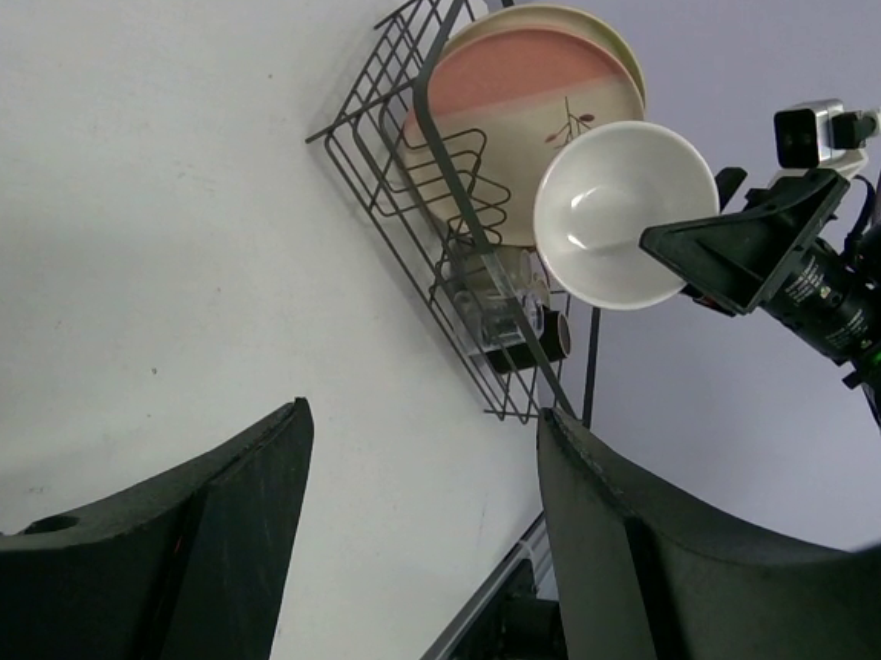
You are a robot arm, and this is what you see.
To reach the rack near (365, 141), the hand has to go left.
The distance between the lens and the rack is 50 cm.
